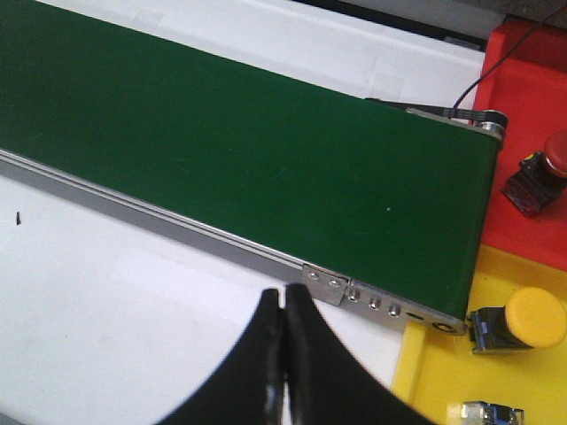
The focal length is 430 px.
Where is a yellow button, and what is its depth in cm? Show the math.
Location: (536, 319)
Edge pixels: (535, 288), (535, 347)
Size in the image = 347 - 288 = 59 px
True size: about 3.6 cm
Distance from the camera = focal length * true size / size in the image = 430 * 3.6 / 59 = 26.2 cm
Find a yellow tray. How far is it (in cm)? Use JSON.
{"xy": [439, 374], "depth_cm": 32.9}
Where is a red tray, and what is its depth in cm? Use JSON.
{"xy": [526, 88], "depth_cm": 44.5}
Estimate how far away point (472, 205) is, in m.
0.32
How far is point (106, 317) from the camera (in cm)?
35.5
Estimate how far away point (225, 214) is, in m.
0.32
